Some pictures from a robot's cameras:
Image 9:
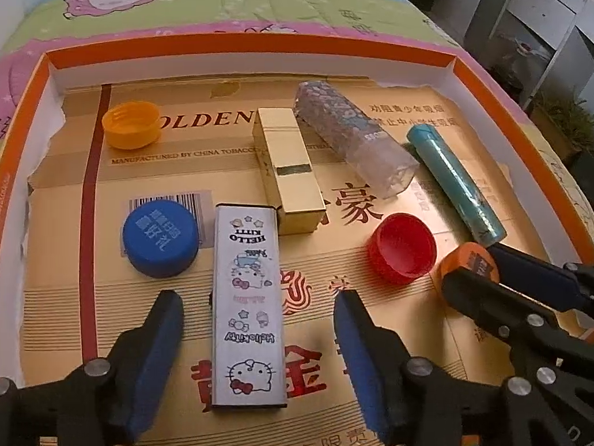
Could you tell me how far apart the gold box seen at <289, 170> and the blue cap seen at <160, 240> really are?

~60 mm

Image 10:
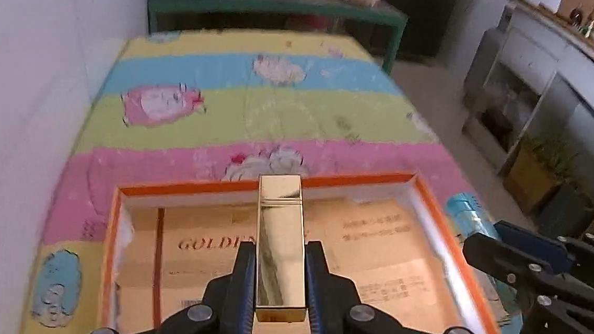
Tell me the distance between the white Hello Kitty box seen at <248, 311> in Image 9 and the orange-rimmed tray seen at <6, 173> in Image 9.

~118 mm

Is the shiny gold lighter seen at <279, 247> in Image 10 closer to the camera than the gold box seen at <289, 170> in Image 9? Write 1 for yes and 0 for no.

1

